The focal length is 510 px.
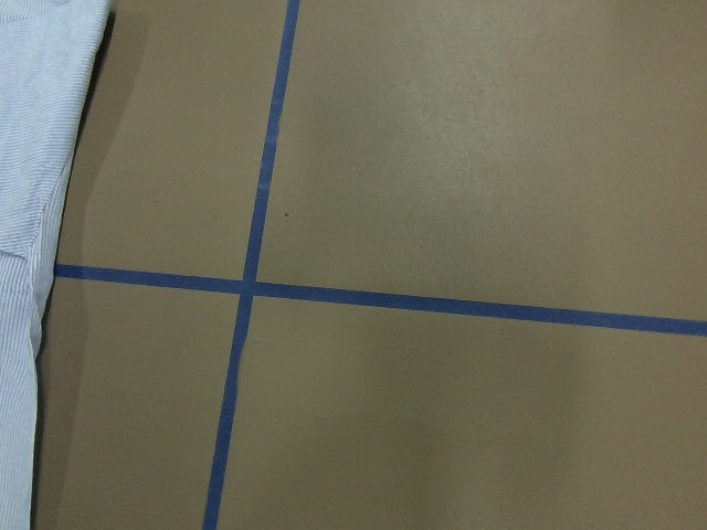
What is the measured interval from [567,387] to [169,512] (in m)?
0.278

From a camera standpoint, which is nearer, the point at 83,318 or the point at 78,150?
the point at 83,318

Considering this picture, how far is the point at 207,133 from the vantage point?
1.314 feet

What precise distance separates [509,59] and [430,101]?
6.9 centimetres

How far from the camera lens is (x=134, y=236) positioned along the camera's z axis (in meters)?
0.387

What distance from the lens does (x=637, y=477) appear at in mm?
322

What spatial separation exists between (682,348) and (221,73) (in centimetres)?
39.2

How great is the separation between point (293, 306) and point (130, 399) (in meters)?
0.132

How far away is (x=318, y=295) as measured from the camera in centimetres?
36.5

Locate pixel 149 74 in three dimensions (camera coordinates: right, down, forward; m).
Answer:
(-0.168, -0.155, 0.417)

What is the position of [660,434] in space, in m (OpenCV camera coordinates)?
(0.196, 0.110, 0.326)

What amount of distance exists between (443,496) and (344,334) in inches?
4.85

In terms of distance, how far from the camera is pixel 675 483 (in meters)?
0.320

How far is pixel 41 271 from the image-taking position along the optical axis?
0.373m

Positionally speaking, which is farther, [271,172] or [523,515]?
[271,172]

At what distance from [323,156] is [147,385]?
0.689ft

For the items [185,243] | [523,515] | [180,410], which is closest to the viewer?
[523,515]

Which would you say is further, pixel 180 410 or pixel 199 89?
pixel 199 89

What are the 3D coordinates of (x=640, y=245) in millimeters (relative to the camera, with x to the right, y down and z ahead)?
(197, -12, 353)

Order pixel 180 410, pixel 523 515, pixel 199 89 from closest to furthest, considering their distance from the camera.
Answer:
1. pixel 523 515
2. pixel 180 410
3. pixel 199 89

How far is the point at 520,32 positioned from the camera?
0.395m

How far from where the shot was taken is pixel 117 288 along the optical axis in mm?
379

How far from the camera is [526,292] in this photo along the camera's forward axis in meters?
0.353
